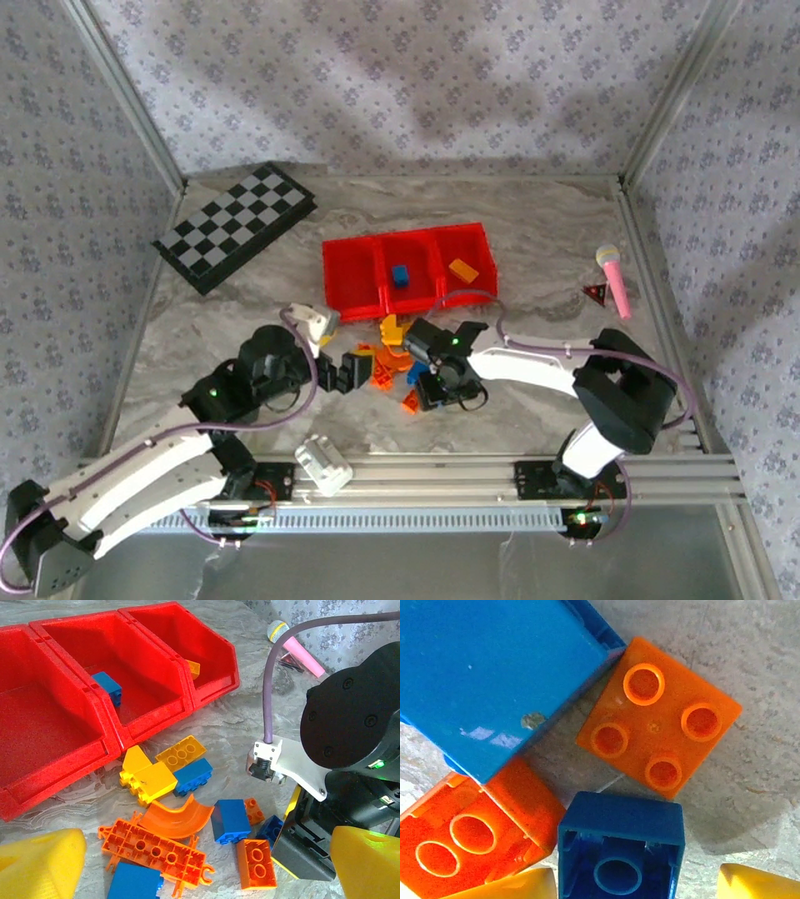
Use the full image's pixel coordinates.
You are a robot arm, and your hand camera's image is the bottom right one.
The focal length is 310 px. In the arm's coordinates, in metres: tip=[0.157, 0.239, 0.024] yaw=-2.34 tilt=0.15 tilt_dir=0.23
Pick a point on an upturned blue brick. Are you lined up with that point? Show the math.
Upturned blue brick: at (621, 863)
Spot straight below the gripper: (637, 881)
Offset right in the image ~ -0.005 m
Offset up in the image ~ 0.008 m
Image right, in the arm's axes = (cos(yaw), sin(yaw)) = (cos(-2.34), sin(-2.34)) = (-0.696, -0.718)
Image up, in the arm's axes = (-sin(yaw), cos(yaw)) = (0.718, -0.696)
Move = offset right * image right + offset up * image up = -0.005 * (-0.696, -0.718) + 0.008 * (0.718, -0.696) = (0.009, -0.002) m
Target = tip + move = (0.157, 0.239) + (0.009, -0.002) = (0.166, 0.237) m
Distance to move = sqrt(0.009**2 + (-0.002)**2) = 0.009 m
Lined up (within 0.02 m)? 0.009 < 0.02, so yes
